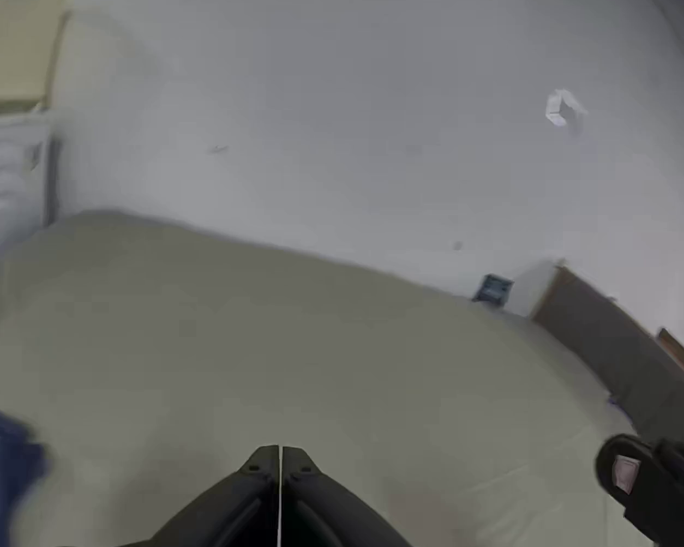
Tell me the distance from the camera to pixel 136,277.
51.3 cm
Tell me the distance from the camera to pixel 394,519.
28.1 cm
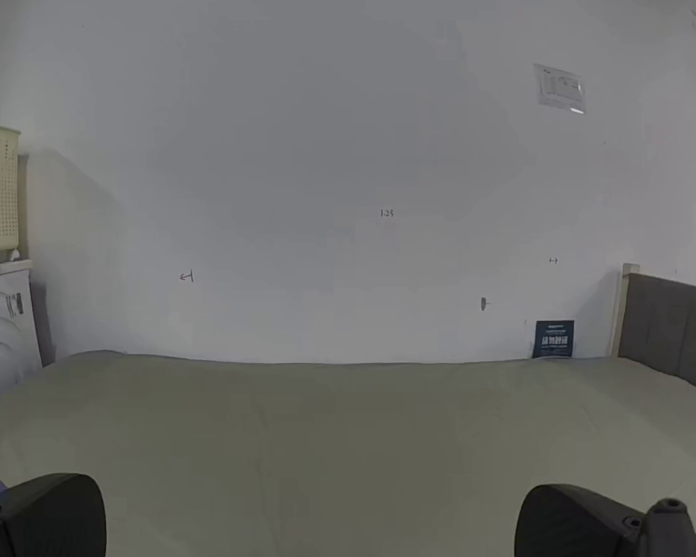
Tell me the distance from the camera to pixel 421,285.
116.0 cm
Tell me the distance from the camera to pixel 181,432.
63.8 cm
